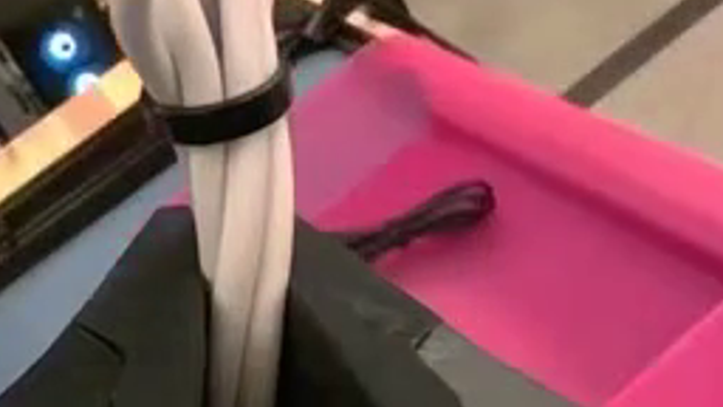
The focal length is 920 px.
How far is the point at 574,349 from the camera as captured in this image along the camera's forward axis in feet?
1.40

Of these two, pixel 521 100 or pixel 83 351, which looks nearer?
pixel 83 351

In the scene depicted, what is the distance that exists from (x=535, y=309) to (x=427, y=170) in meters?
0.12

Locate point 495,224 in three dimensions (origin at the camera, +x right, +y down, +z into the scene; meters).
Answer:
(0.064, 0.009, 0.495)

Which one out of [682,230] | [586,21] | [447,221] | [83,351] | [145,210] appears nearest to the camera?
[83,351]

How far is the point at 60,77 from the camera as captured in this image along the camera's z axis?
2.04m

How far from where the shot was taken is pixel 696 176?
1.301 feet

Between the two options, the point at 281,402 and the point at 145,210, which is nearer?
the point at 281,402

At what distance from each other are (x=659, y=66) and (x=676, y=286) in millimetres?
1541

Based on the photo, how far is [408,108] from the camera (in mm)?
564

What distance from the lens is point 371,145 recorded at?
56.4cm

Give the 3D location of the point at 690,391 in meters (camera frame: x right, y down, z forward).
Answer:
(0.110, 0.064, 0.361)

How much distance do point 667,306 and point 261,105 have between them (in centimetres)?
36.7

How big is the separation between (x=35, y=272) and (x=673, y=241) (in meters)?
0.41

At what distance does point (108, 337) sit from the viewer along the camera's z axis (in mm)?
71

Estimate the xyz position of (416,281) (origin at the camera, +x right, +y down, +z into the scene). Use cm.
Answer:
(2.5, 3.8, 48.9)

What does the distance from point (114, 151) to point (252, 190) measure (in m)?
0.63

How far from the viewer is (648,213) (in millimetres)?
443

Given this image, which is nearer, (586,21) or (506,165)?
(506,165)

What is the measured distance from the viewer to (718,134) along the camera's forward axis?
170.0 cm

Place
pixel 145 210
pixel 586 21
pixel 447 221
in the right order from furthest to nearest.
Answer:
pixel 586 21, pixel 145 210, pixel 447 221

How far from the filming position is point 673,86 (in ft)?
6.00
